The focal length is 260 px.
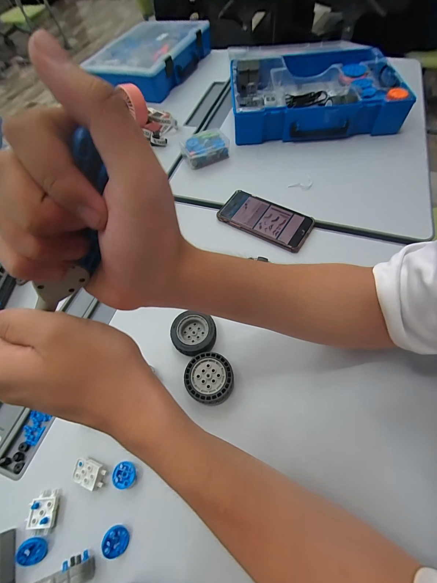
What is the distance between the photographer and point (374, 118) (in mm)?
531

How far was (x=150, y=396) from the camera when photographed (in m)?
0.17

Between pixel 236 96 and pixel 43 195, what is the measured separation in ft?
1.94

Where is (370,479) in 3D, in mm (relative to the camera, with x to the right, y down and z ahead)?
(166, 205, 282)

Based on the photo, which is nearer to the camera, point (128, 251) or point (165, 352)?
point (128, 251)

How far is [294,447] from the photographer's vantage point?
302 mm

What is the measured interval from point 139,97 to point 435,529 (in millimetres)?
816

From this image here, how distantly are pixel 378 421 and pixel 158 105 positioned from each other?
0.86 meters

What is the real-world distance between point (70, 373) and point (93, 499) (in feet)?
0.70

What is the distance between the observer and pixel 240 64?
0.63 meters

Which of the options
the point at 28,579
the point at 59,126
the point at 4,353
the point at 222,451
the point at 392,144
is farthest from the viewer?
the point at 392,144

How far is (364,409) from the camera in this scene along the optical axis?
31.8 centimetres

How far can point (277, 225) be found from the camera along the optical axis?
446 millimetres

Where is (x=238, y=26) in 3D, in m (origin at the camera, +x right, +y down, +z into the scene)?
(0.090, -1.198, 1.169)

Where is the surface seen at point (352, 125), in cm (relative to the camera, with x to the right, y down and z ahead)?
(27.8, -34.6, 53.7)

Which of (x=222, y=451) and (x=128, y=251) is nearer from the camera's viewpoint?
(x=128, y=251)

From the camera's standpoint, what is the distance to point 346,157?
0.55 metres

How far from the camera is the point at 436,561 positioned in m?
0.23

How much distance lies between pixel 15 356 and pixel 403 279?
0.33m

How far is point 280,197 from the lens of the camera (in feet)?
1.86

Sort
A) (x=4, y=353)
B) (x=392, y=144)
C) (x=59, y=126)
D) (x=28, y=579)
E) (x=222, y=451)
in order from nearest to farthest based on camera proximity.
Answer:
(x=59, y=126) → (x=4, y=353) → (x=222, y=451) → (x=28, y=579) → (x=392, y=144)

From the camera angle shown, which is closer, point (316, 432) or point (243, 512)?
point (243, 512)

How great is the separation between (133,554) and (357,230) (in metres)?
0.51
